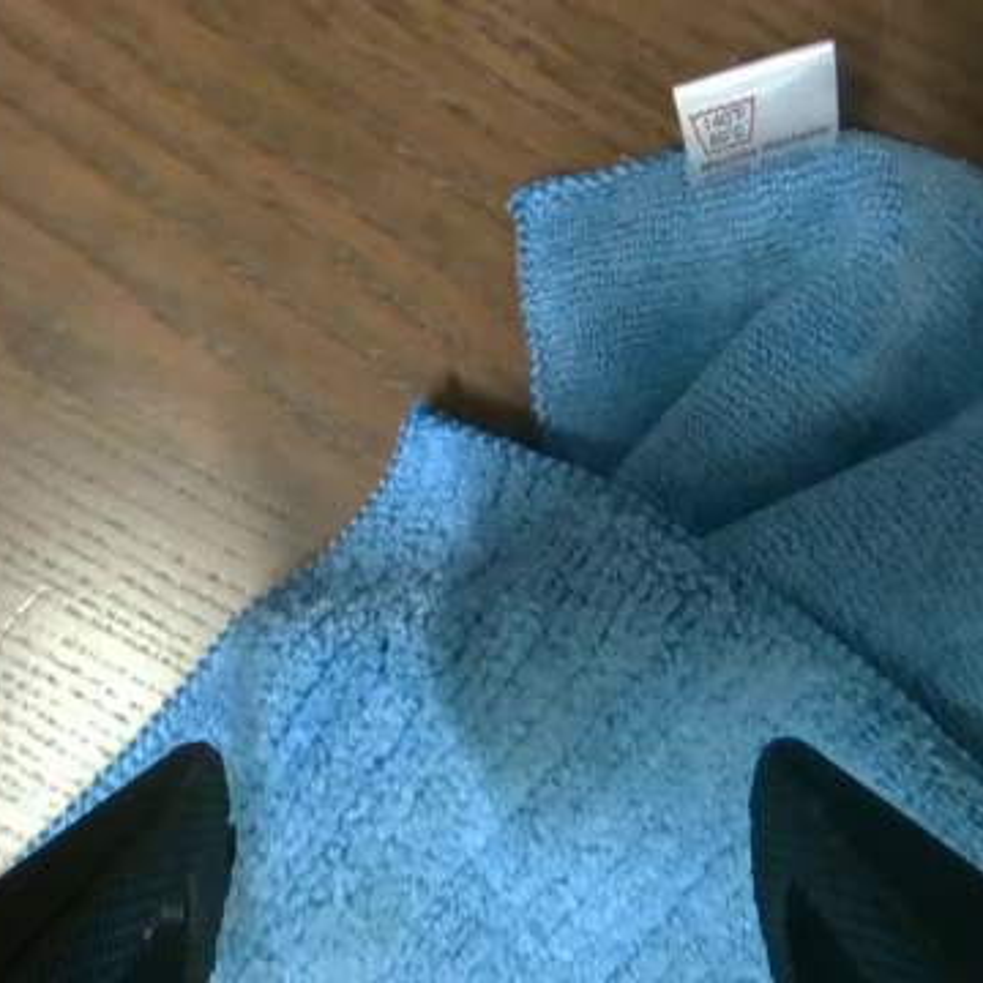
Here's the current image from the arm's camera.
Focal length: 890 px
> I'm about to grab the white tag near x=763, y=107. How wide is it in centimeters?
1.5
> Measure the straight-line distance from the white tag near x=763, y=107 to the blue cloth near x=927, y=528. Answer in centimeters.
7.3
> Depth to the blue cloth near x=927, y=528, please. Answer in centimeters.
13.3
